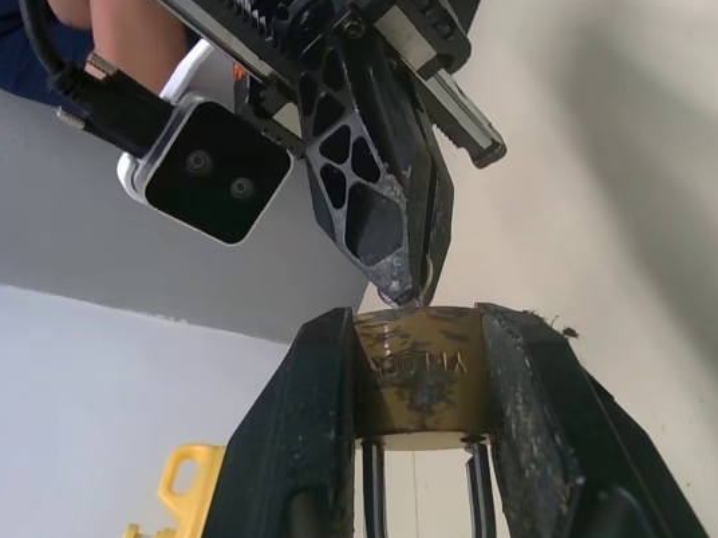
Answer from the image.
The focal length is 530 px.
the brass padlock @ <413, 375> camera range (centimetres)	9
the spot at pixel <438, 395> camera range (centimetres)	9
the spot at pixel <419, 70> camera range (centimetres)	14
the spot at pixel <373, 35> camera range (centimetres)	13
